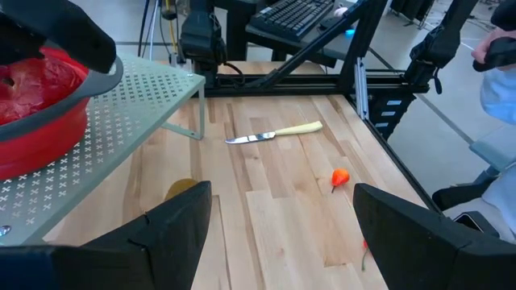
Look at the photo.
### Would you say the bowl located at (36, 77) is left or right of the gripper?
Left

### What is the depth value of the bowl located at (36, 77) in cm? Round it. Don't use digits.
Twenty-one centimetres

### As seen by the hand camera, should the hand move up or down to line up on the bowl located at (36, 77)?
Up

